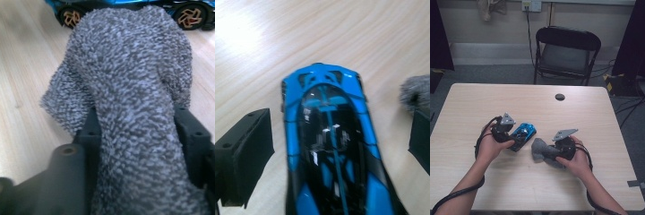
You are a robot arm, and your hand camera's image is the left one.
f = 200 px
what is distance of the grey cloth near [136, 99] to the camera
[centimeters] About 7.0 centimeters.
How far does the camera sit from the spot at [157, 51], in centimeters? About 8.1 centimeters.
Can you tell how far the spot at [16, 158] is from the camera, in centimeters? About 12.2 centimeters.
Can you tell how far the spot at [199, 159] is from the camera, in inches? About 2.6 inches.
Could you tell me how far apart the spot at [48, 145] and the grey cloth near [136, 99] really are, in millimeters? About 75 millimeters.
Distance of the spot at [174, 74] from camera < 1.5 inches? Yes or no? No.
